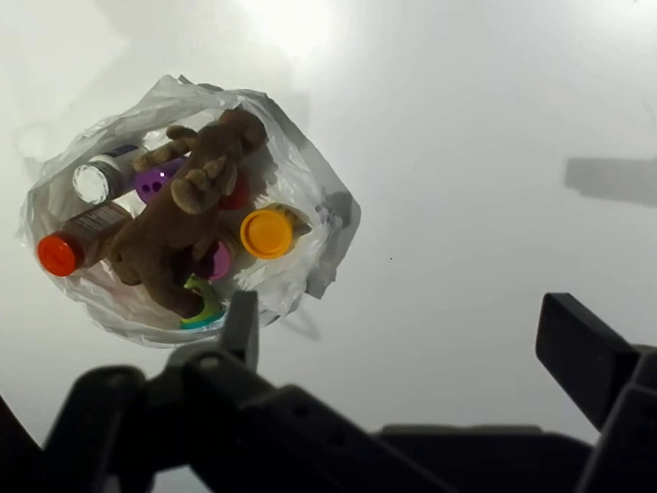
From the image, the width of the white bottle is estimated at 0.044 m.
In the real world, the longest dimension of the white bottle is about 0.062 m.
